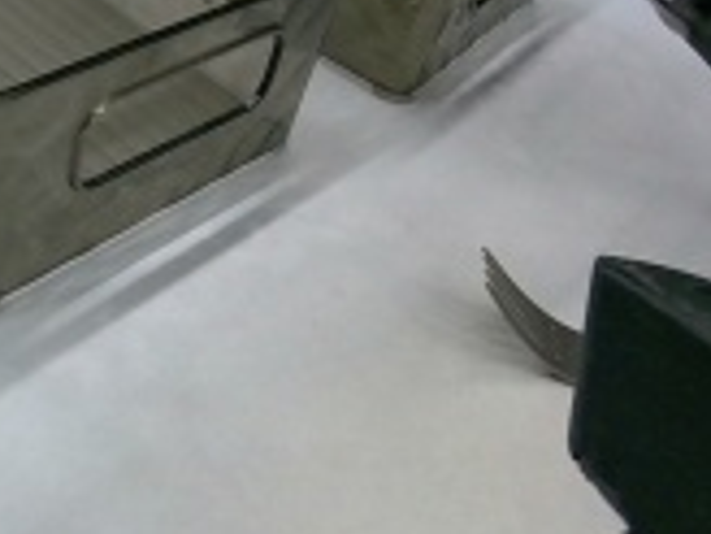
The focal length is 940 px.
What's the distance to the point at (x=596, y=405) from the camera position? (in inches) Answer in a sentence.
From the viewpoint of this photo, the point at (x=596, y=405) is 3.9 inches away.
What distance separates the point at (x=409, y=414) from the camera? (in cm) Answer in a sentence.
Measured from the camera, the point at (x=409, y=414) is 27.7 centimeters away.
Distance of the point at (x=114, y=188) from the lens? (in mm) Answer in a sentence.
In camera coordinates, the point at (x=114, y=188) has a depth of 266 millimeters.
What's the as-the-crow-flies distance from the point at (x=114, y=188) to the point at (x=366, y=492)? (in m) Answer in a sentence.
The direct distance between the point at (x=114, y=188) and the point at (x=366, y=492) works out to 0.109 meters.
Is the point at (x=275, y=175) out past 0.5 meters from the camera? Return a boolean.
false
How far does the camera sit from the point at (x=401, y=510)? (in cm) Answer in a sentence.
Along the camera's viewing axis, the point at (x=401, y=510) is 25.3 centimeters out.
